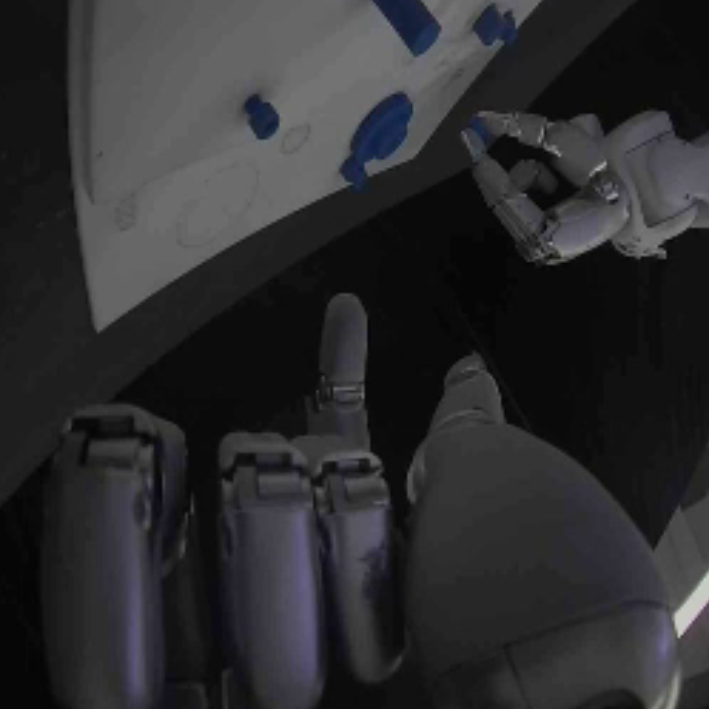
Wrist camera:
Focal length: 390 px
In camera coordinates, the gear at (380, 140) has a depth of 29.8 centimetres.
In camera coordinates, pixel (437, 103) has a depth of 35.8 centimetres.
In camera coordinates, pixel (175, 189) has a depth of 18.6 centimetres.
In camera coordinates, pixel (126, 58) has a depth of 9.8 centimetres.
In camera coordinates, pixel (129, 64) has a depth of 10.0 centimetres.
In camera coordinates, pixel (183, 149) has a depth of 15.1 centimetres.
